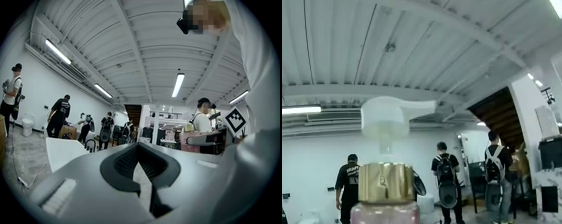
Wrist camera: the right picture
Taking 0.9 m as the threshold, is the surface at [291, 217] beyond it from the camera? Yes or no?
Yes

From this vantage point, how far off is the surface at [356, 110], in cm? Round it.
332 cm

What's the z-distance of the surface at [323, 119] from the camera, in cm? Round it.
301 cm

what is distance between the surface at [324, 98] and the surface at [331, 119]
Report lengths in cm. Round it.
54 cm

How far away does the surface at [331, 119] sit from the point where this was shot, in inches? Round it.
122 in

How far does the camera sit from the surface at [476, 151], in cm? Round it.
587 cm

